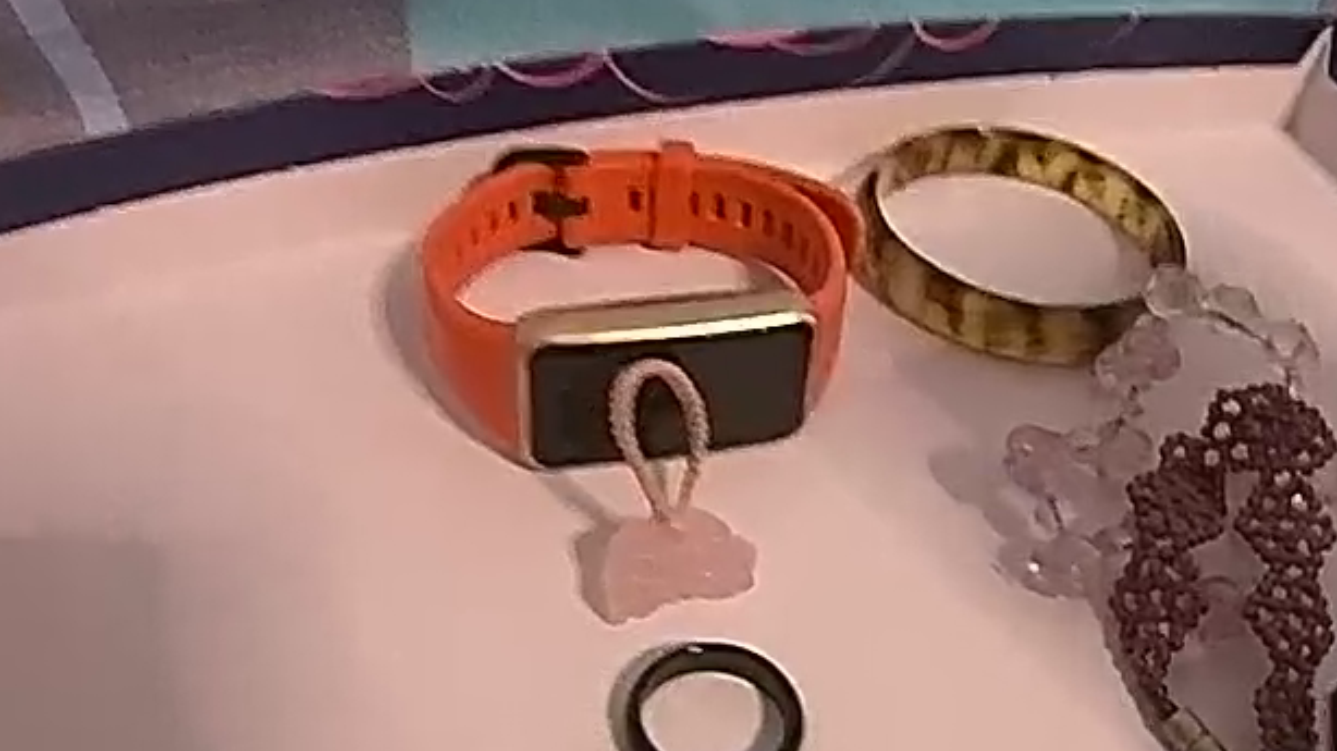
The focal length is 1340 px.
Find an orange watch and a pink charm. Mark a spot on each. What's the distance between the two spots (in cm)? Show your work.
Orange watch: at (530, 384), depth: about 17.8 cm
Pink charm: at (673, 551), depth: about 18.1 cm
Offset across the image: about 3.0 cm
Depth offset = 18.1 - 17.8 = 0.3 cm
Straight-line distance = sqrt(offset across the image^2 + depth offset^2) = sqrt(3.0^2 + 0.3^2) = 3.0 cm
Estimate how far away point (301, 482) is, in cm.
18.3
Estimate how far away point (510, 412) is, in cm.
18.4
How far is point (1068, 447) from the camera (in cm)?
19.9
